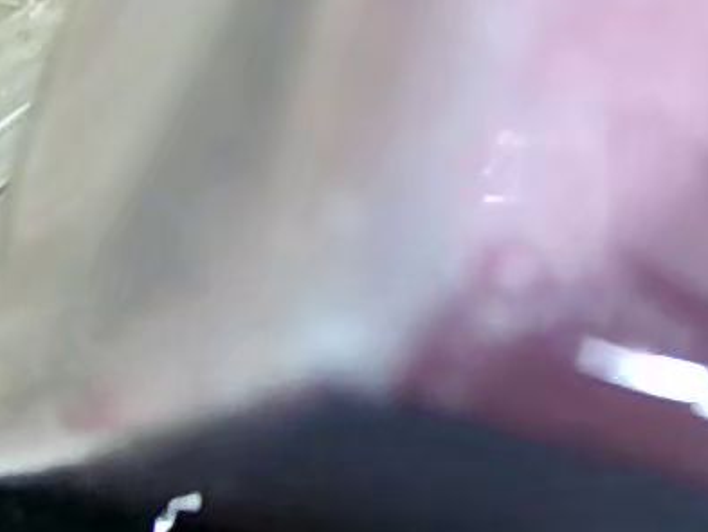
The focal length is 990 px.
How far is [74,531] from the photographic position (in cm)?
9.5

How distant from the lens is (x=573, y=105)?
3.07 inches

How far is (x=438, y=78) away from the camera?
7.8cm

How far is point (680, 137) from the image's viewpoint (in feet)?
0.255

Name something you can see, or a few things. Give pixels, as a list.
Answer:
- bottle [636,155]
